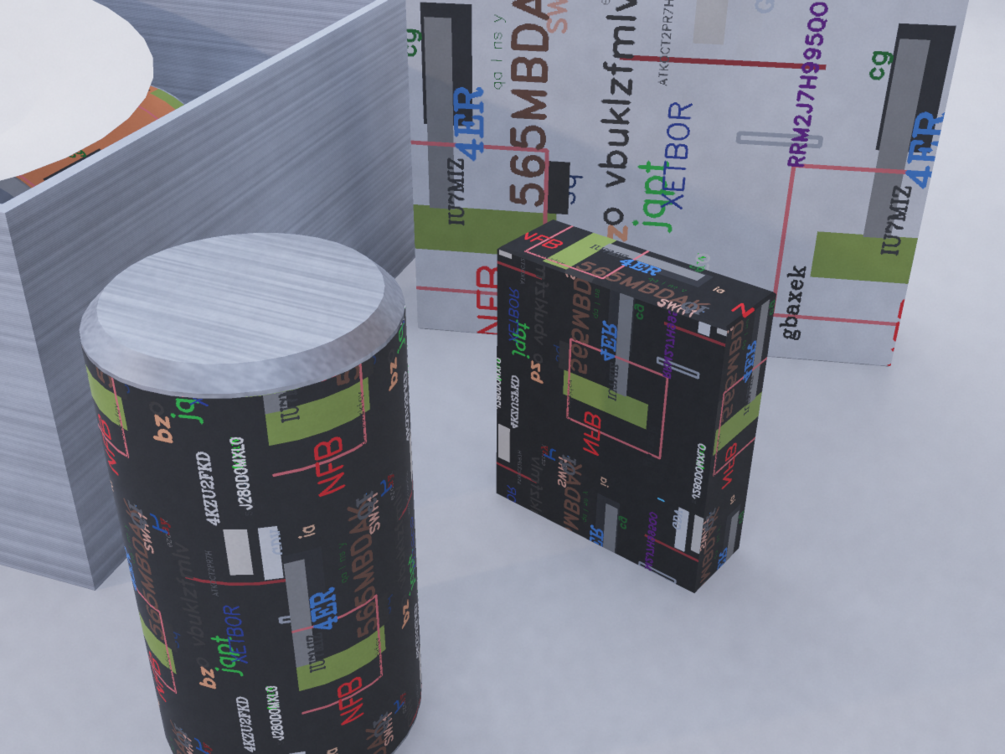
What's the distance from my viewpoint to the can at <265, 490> (cm)? No need to be exact.
Answer:
22 cm
From the camera, how far is the box at <628, 396> (cm)? No need to be exact.
Answer:
32 cm
The spot at pixel <847, 717> is how far from the camera (cm)? No need to be exact.
Answer:
30 cm
Tell me the distance from the viewpoint to the spot at pixel <7, 455>. I need it in cm. No need to be exact.
Answer:
32 cm
